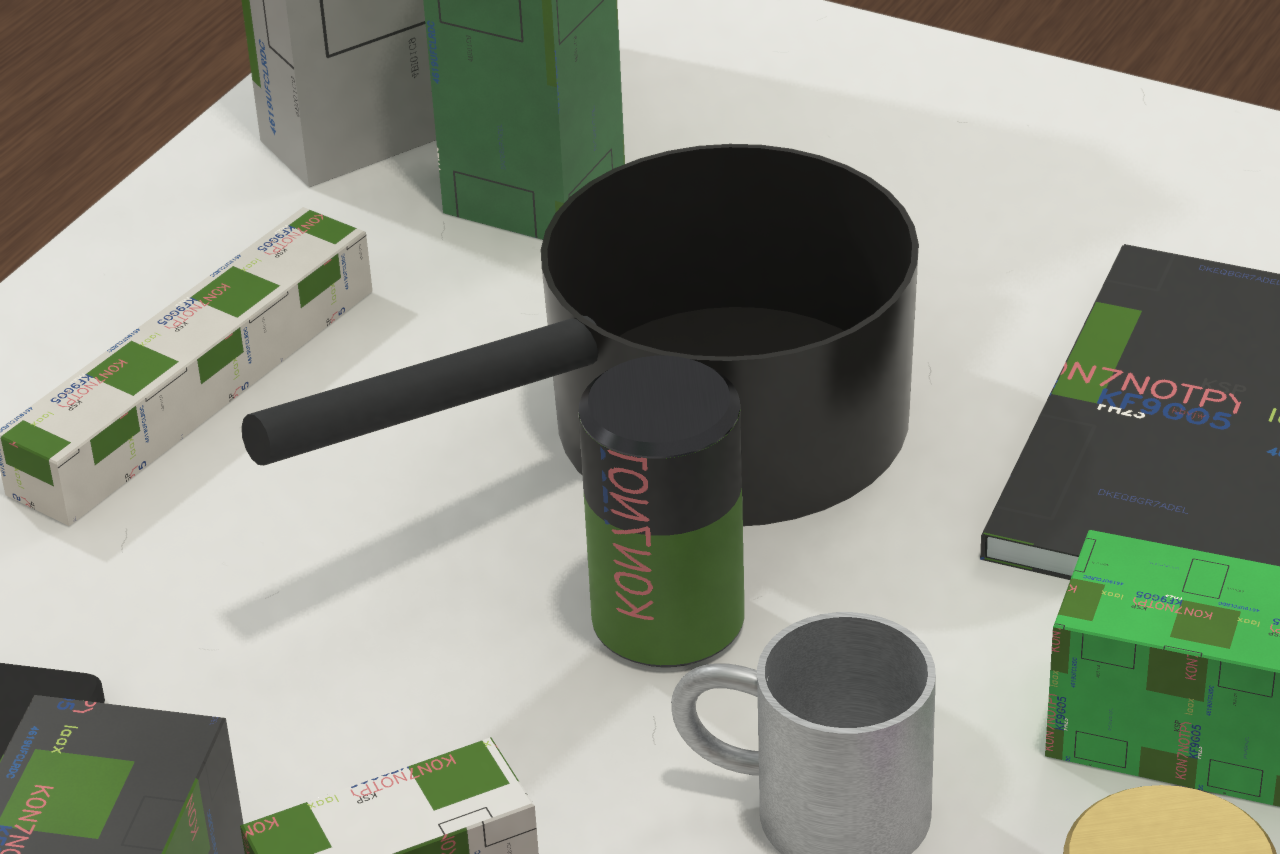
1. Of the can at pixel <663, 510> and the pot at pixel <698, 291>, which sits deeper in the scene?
pot
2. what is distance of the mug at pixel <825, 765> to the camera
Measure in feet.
3.8
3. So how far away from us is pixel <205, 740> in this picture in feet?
3.4
